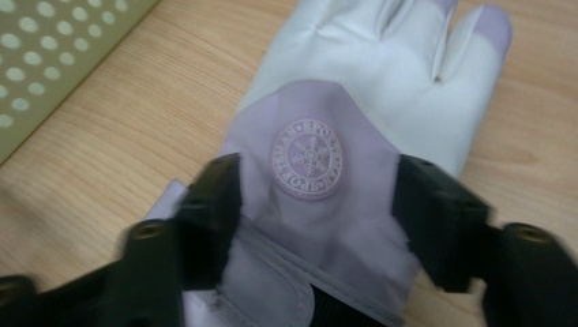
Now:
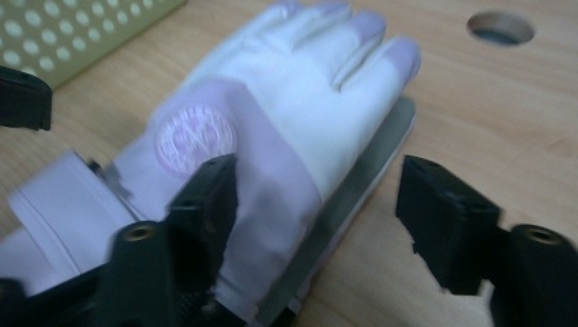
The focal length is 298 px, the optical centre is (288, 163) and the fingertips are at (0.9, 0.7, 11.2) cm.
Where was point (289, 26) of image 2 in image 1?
[364, 6]
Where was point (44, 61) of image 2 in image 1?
[49, 71]
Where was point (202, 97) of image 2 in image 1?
[301, 108]
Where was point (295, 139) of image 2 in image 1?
[400, 140]
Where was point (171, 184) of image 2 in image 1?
[300, 210]
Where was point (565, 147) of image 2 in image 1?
out of view
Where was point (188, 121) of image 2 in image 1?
[300, 140]
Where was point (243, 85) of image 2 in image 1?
[339, 86]
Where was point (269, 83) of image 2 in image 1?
[363, 81]
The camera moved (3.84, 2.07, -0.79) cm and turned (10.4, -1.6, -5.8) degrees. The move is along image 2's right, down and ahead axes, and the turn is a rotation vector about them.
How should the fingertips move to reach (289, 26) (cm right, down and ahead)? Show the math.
In image 1: (364, 6)
Lens distortion: small
With the camera's turn undone = (364, 6) rotated by (-10.4, 1.6, 5.8) degrees = (379, 77)
Disparity in x = 379 - 289 = 90 px
Pixels from centre = 379 - 288 = 91 px
Depth = (focal length * move right - pixels from centre * move ahead) / disparity = (298 * 3.84 - 91 * (-0.79)) / 90 = (1144.32 - (-71.89)) / 90 = 1216.21 / 90 = 13.5 cm
Right of the camera = (x - centre x) * depth / focal length = (289 - 288) * 13.5 / 298 = 0.0 cm
Down from the camera = (y - centre y) * depth / focal length = (26 - 163) * 13.5 / 298 = -6.2 cm
From the fingertips = (right, down, depth) - fingertips = (0.0, -6.2, 13.5) - (0.9, 0.7, 11.2) = (-0.9, -6.9, 2.3) cm
If I closed now, would that point be between the fingertips? no
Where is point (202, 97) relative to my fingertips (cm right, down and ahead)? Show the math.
In image 1: (301, 108)
Lens distortion: small
With the camera's turn undone = (301, 108) rotated by (-10.4, 1.6, 5.8) degrees = (312, 165)
Disparity in x = 312 - 202 = 110 px
Pixels from centre = 312 - 288 = 24 px
Depth = (focal length * move right - pixels from centre * move ahead) / disparity = (298 * 3.84 - 24 * (-0.79)) / 110 = (1144.32 - (-18.96)) / 110 = 1163.28 / 110 = 10.6 cm
Right of the camera = (x - centre x) * depth / focal length = (202 - 288) * 10.6 / 298 = -3.1 cm
Down from the camera = (y - centre y) * depth / focal length = (97 - 163) * 10.6 / 298 = -2.3 cm
From the fingertips = (right, down, depth) - fingertips = (-3.1, -2.3, 10.6) - (0.9, 0.7, 11.2) = (-4.0, -3.0, -0.6) cm
If I closed now, would that point be between the fingertips? no
